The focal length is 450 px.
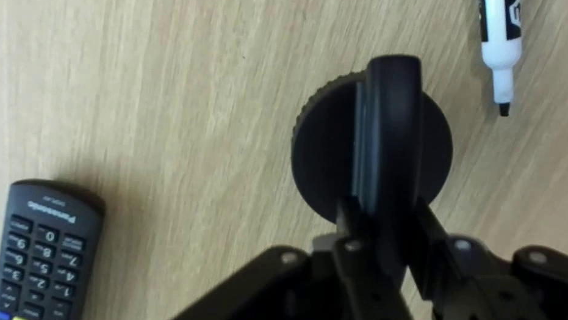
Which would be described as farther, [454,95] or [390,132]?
[454,95]

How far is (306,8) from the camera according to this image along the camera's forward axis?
8.93 inches

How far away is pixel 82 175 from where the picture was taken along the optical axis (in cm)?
26.7

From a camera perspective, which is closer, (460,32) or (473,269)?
(473,269)

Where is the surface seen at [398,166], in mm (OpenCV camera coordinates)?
(39, 2, 150)

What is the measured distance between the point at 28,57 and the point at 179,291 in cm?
16.1

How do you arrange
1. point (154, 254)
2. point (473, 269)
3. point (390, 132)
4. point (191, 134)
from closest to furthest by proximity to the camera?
point (473, 269) → point (390, 132) → point (191, 134) → point (154, 254)

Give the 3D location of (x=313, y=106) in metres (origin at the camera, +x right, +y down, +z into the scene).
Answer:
(0.013, -0.023, 0.192)

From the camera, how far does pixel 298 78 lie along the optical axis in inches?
9.33

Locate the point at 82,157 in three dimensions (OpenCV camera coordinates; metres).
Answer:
(-0.117, -0.001, 0.264)

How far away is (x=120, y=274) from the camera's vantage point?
285 mm

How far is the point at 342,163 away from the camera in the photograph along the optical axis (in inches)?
7.68

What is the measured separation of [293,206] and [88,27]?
14.5 cm

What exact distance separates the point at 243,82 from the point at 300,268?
0.14 metres

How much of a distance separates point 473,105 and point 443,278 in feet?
0.42

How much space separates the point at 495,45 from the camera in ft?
0.68

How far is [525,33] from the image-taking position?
0.716 ft

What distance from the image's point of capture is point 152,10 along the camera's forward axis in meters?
0.24

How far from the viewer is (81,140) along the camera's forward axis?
261 mm

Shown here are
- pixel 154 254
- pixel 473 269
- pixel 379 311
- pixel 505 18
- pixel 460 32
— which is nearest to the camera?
pixel 379 311

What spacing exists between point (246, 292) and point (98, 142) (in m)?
0.19

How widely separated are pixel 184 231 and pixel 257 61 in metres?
0.11
